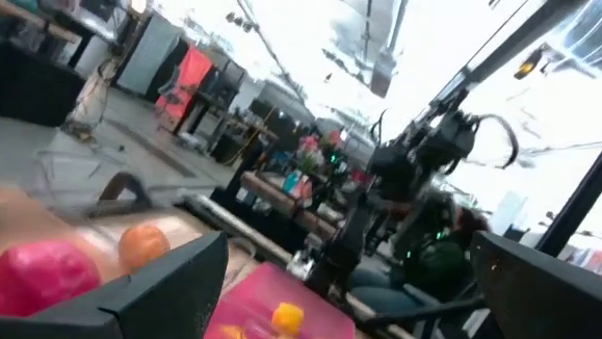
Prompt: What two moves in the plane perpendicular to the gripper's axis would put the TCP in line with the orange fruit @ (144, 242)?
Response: Left 24.4 cm and down 15.8 cm

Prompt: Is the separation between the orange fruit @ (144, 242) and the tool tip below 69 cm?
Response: Yes

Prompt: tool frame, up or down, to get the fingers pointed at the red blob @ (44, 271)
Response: Down

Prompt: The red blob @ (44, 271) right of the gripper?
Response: No

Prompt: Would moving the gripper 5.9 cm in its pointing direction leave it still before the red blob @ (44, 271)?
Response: Yes

